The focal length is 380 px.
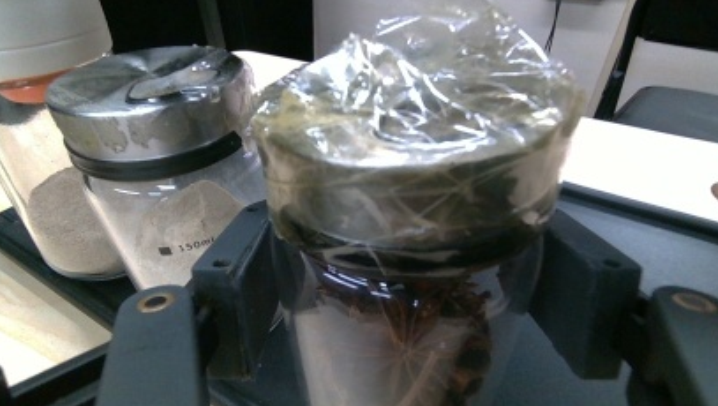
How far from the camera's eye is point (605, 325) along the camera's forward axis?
0.229 feet

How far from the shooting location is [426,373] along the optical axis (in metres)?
0.07

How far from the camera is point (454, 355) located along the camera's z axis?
0.07m

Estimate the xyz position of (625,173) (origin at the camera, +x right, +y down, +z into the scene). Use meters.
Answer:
(0.198, -0.022, 0.281)

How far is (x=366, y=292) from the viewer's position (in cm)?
6.2

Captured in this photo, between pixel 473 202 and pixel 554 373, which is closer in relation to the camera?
pixel 473 202

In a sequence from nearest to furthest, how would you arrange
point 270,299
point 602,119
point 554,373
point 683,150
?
1. point 270,299
2. point 554,373
3. point 683,150
4. point 602,119

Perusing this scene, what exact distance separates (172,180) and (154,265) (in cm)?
3.1

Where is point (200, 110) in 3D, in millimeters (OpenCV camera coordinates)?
(-43, -25, 105)

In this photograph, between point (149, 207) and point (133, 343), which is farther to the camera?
point (149, 207)

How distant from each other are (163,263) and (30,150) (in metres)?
0.08

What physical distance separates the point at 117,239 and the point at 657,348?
0.472 ft

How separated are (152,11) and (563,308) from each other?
124.8 cm

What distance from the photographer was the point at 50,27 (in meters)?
0.12

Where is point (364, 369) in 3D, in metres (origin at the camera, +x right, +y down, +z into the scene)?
(0.001, 0.031, 0.071)

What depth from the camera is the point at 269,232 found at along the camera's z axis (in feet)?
0.28

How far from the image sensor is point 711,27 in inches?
26.53

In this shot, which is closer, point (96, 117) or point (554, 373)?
point (96, 117)

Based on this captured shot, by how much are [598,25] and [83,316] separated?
1.50 metres

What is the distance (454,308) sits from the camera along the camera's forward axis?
63 millimetres

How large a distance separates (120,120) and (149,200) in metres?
0.03

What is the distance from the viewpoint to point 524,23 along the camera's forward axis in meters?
1.32

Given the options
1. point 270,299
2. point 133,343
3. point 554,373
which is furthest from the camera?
point 554,373
